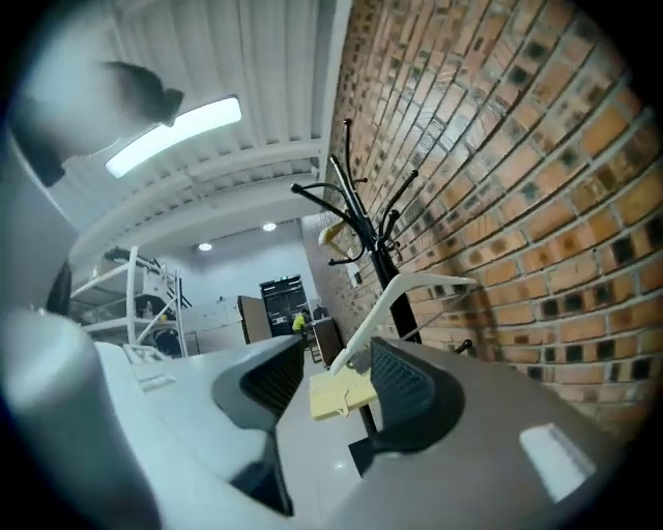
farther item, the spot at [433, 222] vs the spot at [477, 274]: spot at [433, 222]
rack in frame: 1
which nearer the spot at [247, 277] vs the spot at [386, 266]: spot at [386, 266]
